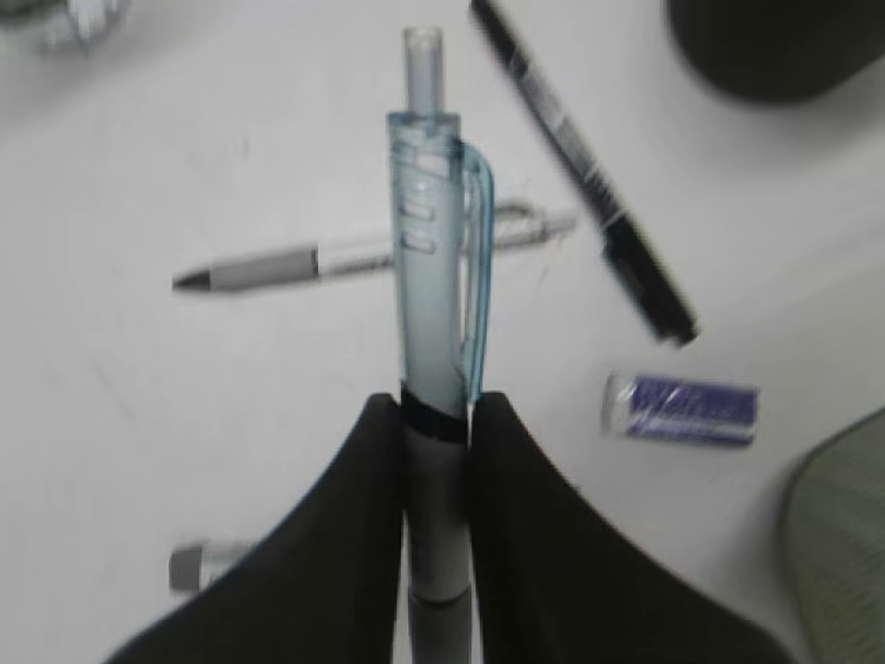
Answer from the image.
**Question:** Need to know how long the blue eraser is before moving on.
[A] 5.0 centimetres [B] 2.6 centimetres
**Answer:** [A] 5.0 centimetres

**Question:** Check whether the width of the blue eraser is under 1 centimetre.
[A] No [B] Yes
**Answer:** [A] No

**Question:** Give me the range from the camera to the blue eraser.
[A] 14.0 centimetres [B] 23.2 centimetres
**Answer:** [B] 23.2 centimetres

